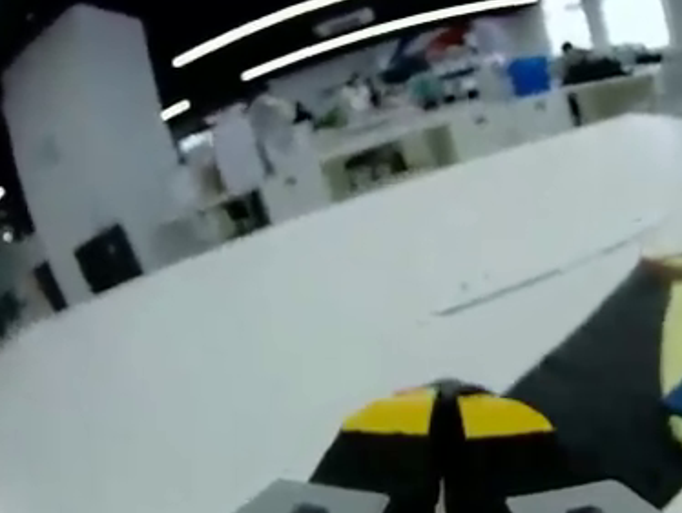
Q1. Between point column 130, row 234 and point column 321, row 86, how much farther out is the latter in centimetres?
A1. 344 centimetres

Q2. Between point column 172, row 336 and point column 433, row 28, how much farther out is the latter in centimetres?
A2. 471 centimetres

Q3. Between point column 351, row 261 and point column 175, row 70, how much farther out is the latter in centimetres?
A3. 435 centimetres

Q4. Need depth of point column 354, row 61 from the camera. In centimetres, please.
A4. 564 centimetres

